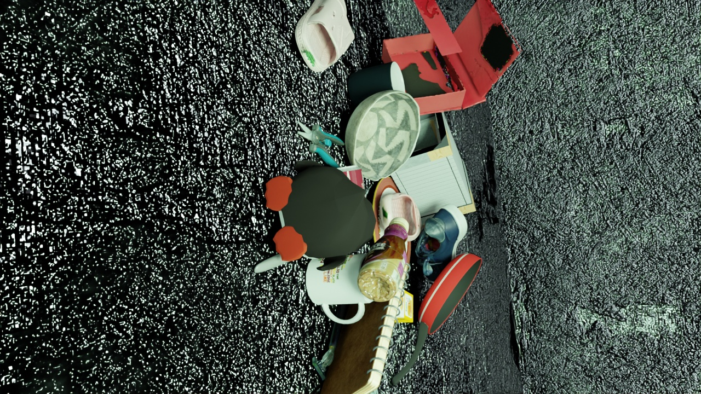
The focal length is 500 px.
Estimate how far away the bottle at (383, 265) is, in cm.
76.2
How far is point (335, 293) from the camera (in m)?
0.741
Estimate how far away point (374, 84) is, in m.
0.990
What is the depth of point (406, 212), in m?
1.038
